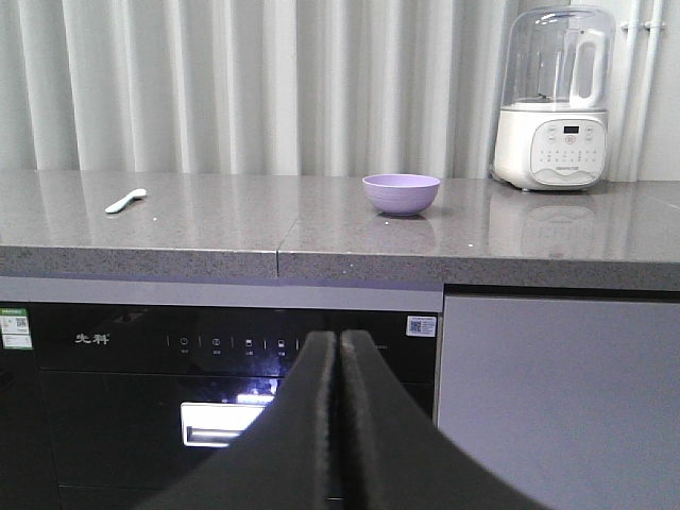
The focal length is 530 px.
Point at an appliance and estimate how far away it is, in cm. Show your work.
Pixel: (550, 138)
Edges: (503, 91), (604, 104)
Size in pixels = √((604 − 503)² + (104 − 91)²) = 102 px
Real size ≈ 20.8 cm
Distance = focal length × real size / size in pixels = 530 × 20.8 / 102 = 108.1 cm
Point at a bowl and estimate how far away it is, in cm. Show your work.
Pixel: (395, 193)
Edges: (367, 194), (436, 194)
Size in pixels = 436 − 367 = 69 px
Real size ≈ 11.5 cm
Distance = focal length × real size / size in pixels = 530 × 11.5 / 69 = 88.3 cm
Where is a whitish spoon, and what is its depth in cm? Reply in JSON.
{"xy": [138, 193], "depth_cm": 102.7}
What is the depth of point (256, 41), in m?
1.27
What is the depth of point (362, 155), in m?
1.34
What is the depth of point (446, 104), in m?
1.26
